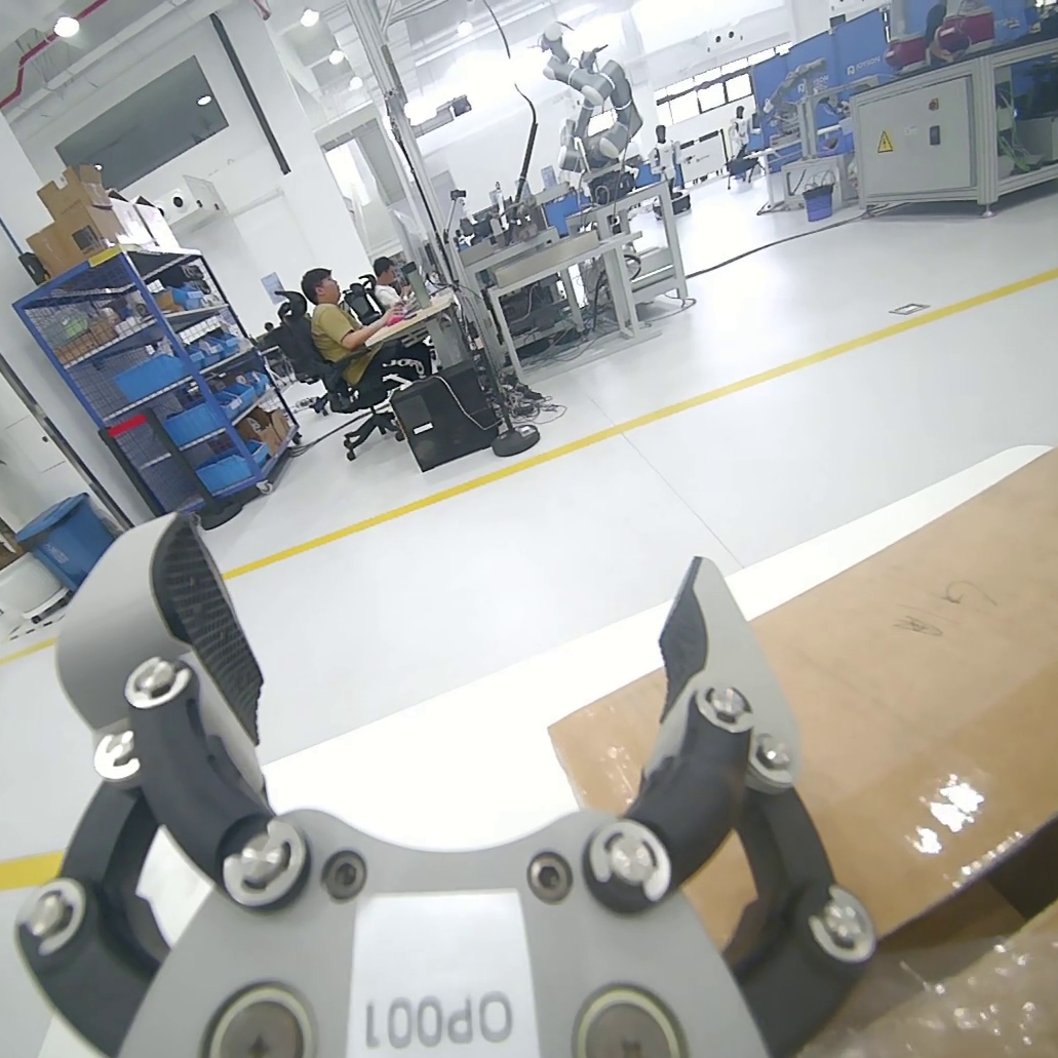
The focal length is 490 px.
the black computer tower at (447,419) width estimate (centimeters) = 49
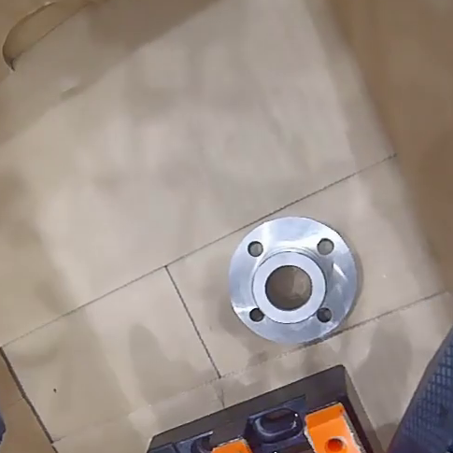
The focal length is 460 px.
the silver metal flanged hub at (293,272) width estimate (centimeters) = 6
